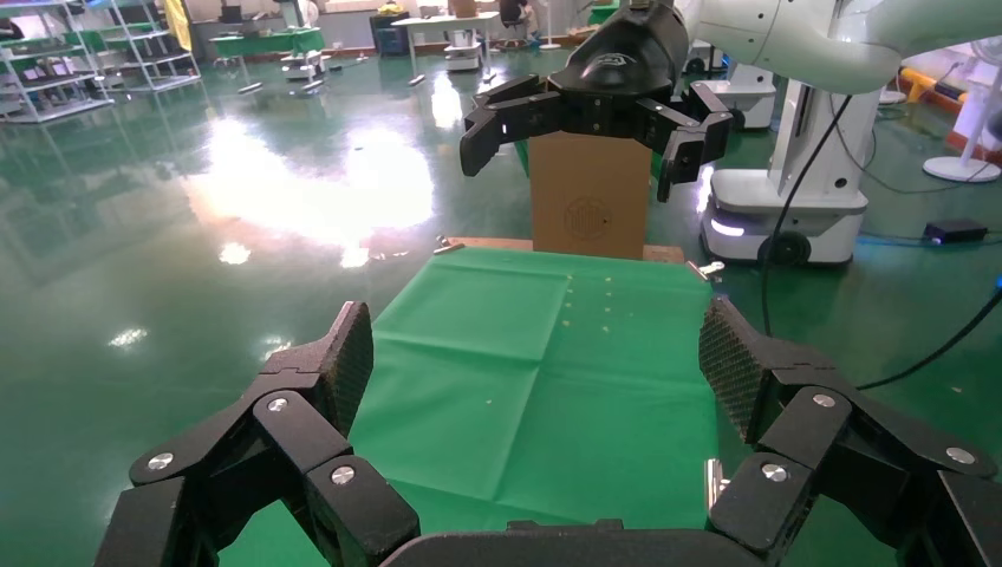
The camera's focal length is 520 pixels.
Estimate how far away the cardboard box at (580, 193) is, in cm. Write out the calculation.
Real size ≈ 34.4 cm
Endpoints: (531, 189), (647, 200)
Size in the image = √((647 - 531)² + (200 - 189)²) = 117 px
Distance from the camera = focal length · real size / size in the image = 520 · 34.4 / 117 = 152.9 cm
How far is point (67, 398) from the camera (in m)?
1.620
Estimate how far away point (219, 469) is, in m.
0.098
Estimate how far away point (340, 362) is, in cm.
13.1
